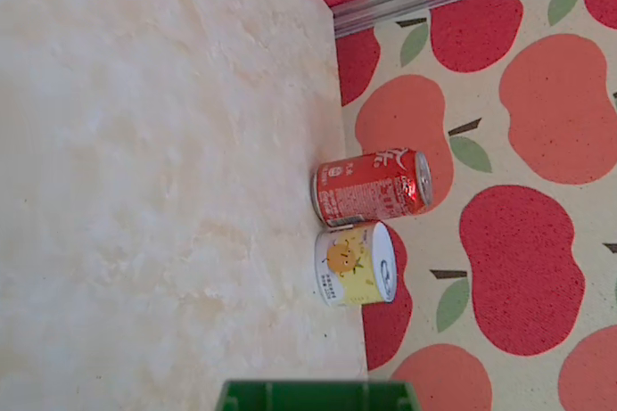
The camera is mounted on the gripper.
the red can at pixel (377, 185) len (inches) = 4.8
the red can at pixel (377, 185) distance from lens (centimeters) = 59.9
